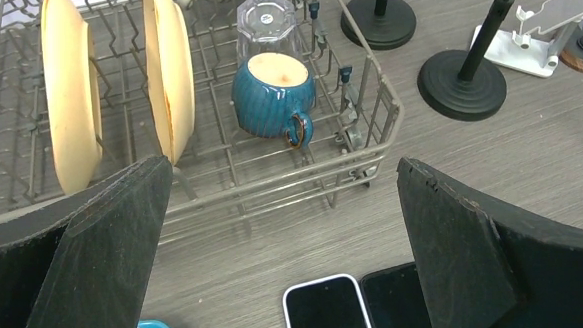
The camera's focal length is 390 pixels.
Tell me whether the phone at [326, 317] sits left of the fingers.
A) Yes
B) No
B)

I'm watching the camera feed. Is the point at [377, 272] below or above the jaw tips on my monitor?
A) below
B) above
A)

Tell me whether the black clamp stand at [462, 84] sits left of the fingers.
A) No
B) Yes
A)

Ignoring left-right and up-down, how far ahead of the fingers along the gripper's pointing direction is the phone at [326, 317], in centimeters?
0.7 cm.

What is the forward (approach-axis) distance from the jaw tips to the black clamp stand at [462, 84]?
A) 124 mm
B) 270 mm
B)

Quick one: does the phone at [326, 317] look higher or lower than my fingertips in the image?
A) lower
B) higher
A)

